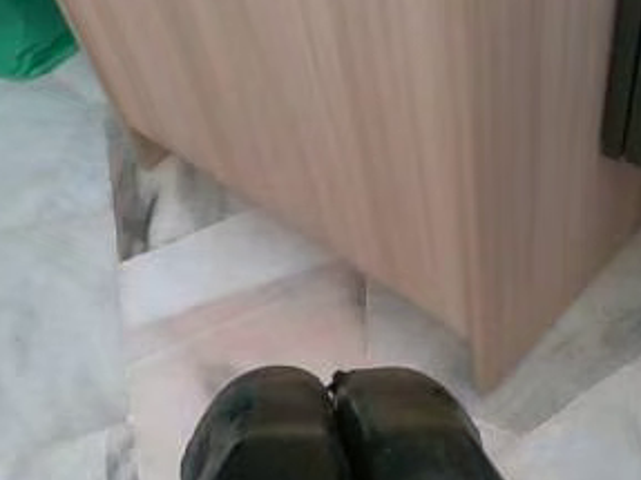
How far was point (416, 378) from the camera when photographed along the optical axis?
9.1cm

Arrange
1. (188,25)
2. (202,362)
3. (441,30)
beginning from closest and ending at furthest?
1. (441,30)
2. (188,25)
3. (202,362)

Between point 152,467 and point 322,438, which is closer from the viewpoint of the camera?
point 322,438

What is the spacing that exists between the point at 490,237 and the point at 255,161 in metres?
0.30

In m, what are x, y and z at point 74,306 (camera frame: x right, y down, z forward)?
(-0.305, 0.084, 1.100)

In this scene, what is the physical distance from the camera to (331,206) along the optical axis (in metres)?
0.89

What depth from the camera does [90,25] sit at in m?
1.02

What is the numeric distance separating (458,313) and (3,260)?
0.64 metres

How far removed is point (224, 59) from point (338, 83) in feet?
0.53

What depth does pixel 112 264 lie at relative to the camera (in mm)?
1130

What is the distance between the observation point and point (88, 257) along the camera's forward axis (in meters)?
1.15

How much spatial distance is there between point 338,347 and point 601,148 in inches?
13.92

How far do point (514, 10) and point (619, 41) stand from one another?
149 millimetres

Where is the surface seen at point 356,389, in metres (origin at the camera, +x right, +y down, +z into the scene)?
(0.003, 0.015, 0.088)

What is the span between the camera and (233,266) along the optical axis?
108.9cm

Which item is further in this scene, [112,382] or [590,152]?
[112,382]

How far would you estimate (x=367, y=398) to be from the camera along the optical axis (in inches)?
3.33

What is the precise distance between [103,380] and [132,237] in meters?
0.21

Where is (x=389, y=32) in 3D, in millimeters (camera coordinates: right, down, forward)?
(45, -137, 620)

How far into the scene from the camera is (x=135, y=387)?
1.01 m

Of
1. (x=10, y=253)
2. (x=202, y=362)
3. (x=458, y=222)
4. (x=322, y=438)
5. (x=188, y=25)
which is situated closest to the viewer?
(x=322, y=438)

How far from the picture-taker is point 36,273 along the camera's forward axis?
3.767ft

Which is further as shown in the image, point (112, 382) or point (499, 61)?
point (112, 382)
